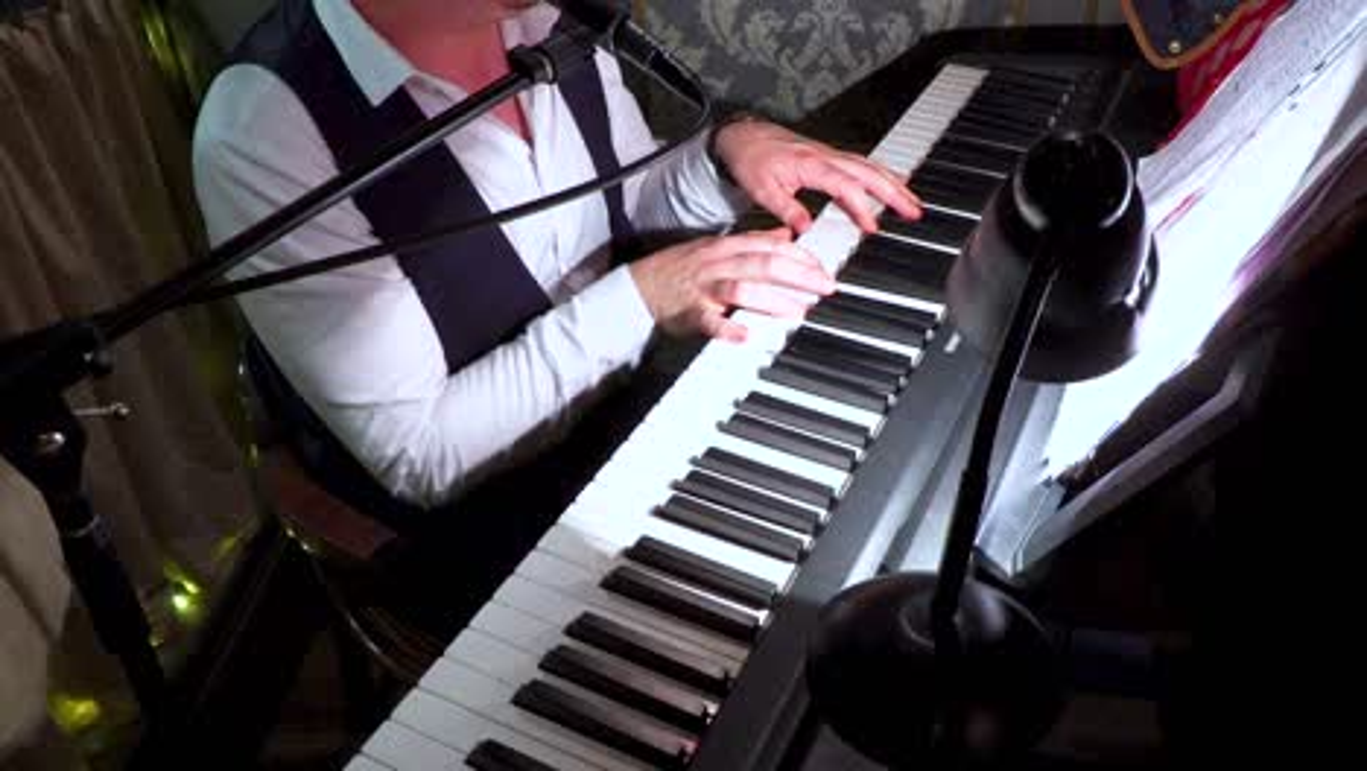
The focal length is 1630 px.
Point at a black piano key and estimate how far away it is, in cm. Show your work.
Position in the image: (629, 687)
Edges: (547, 655), (711, 716)
Apparent size = √((711 − 547)² + (716 − 655)²) = 175 px
Real size ≈ 9.1 cm
Distance from the camera = focal length × real size ÷ apparent size = 1630 × 9.1 ÷ 175 = 84.8 cm
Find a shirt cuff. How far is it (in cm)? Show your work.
Position in the image: (617, 316)
Edges: (609, 273), (629, 363)
Apparent size = √((629 − 609)² + (363 − 273)²) = 92 px
Real size ≈ 6.6 cm
Distance from the camera = focal length × real size ÷ apparent size = 1630 × 6.6 ÷ 92 = 116.9 cm
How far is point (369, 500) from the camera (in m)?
1.20
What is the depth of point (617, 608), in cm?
89.9
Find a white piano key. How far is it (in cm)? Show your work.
Position in the image: (530, 667)
Edges: (451, 646), (717, 705)
Apparent size = √((717 − 451)² + (705 − 646)²) = 272 px
Real size ≈ 14.6 cm
Distance from the camera = focal length × real size ÷ apparent size = 1630 × 14.6 ÷ 272 = 87.5 cm
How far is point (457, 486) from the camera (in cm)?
115.8
